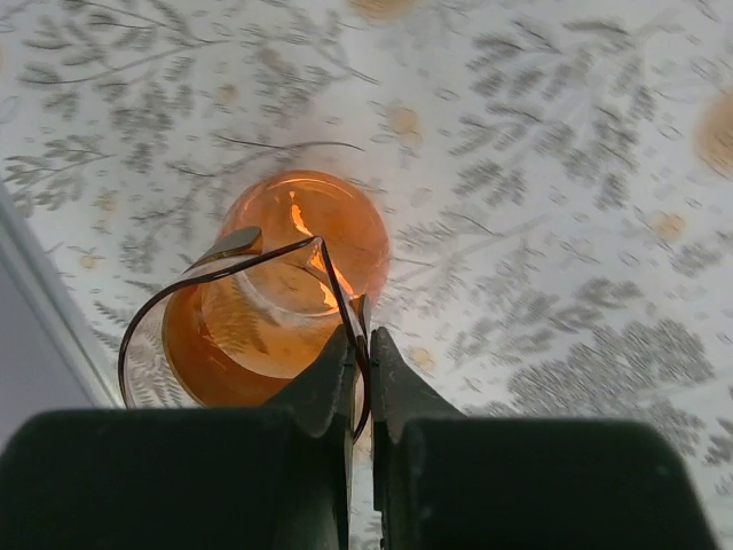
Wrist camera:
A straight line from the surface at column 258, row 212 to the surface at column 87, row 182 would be 104 millimetres long.
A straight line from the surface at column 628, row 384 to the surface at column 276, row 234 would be 215 millimetres long.
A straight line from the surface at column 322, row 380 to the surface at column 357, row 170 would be 159 millimetres long.
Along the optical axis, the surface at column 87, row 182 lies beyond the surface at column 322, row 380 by 160 millimetres.
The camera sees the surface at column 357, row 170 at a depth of 233 millimetres.
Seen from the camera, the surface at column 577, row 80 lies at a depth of 206 millimetres.
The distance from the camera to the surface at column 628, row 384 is 252 millimetres.
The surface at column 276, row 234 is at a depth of 244 millimetres.
